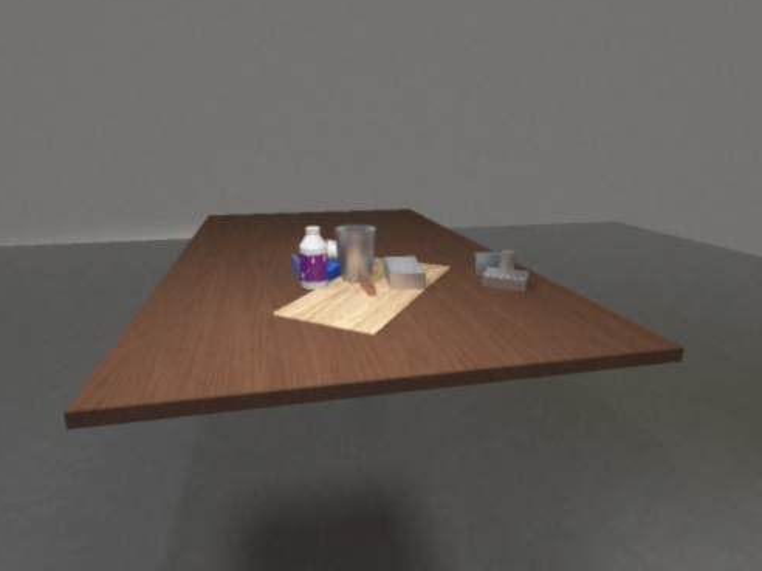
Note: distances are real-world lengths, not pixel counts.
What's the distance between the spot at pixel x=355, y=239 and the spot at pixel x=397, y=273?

~0.170 m

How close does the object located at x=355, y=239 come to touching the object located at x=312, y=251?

~0.027 m

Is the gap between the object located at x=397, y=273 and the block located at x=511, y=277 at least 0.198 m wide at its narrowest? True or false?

false

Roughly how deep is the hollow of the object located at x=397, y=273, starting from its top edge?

~0.034 m

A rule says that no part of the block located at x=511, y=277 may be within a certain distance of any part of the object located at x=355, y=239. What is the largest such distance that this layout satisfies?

~0.251 m

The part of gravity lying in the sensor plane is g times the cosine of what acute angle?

~18°

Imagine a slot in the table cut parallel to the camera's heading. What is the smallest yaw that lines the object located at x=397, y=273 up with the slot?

~6°

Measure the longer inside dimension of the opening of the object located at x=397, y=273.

~0.145 m

